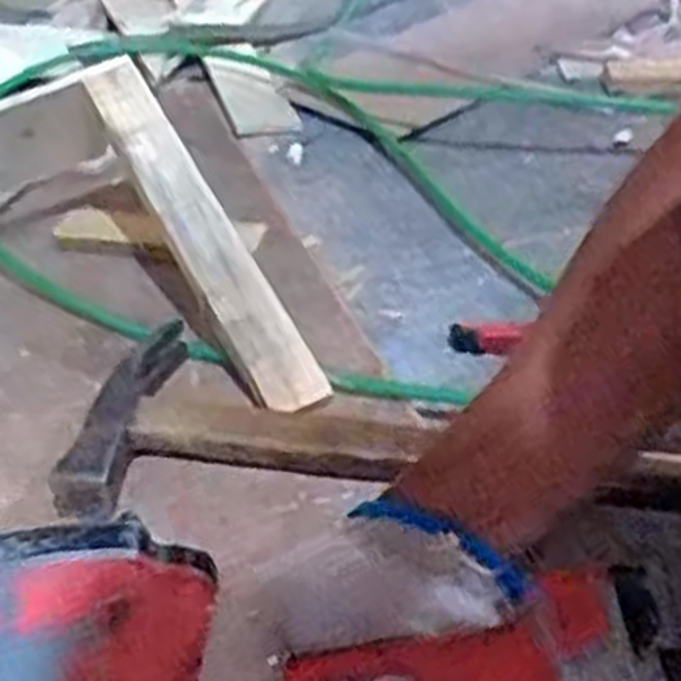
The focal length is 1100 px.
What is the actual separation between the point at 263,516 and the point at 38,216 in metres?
0.370

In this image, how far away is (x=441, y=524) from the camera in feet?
1.355

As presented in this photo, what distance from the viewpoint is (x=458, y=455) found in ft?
1.383

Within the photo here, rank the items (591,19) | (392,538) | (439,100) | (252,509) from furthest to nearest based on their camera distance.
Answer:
(591,19), (439,100), (252,509), (392,538)

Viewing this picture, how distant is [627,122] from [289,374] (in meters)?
0.445

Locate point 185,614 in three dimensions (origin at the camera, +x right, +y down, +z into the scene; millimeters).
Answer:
(-56, 99, 393)

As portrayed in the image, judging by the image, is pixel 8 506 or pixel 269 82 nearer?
pixel 8 506

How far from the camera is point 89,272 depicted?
0.775 metres

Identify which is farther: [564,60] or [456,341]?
[564,60]

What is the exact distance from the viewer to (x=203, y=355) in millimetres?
697

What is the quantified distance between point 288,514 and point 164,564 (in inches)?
7.14

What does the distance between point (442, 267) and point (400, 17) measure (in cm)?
44.2

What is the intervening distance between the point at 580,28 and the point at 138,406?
65.0cm

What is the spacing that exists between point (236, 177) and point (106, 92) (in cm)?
21.0

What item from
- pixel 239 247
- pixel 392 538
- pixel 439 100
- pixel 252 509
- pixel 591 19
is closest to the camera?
pixel 392 538

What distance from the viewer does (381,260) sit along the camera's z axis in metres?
0.794

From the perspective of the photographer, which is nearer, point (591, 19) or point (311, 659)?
point (311, 659)

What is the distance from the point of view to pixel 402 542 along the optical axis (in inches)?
16.05

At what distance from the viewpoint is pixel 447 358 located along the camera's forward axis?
704mm

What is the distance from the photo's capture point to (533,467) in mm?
415

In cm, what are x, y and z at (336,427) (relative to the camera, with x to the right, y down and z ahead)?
(-0.2, 4.9, 61.7)

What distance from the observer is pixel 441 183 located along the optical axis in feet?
2.882

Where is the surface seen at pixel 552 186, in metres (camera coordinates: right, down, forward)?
(0.165, -0.120, 0.875)
